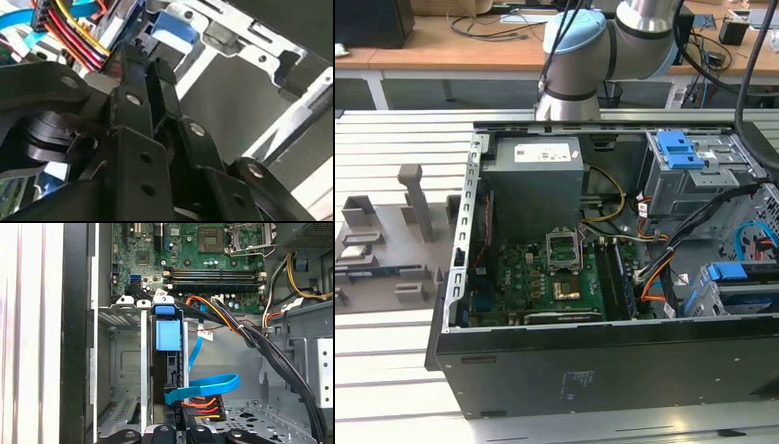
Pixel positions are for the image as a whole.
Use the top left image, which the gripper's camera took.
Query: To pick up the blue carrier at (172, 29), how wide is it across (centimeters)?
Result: 1.0
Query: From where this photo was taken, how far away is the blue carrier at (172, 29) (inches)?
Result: 6.4
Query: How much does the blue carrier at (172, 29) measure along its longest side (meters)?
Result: 0.017
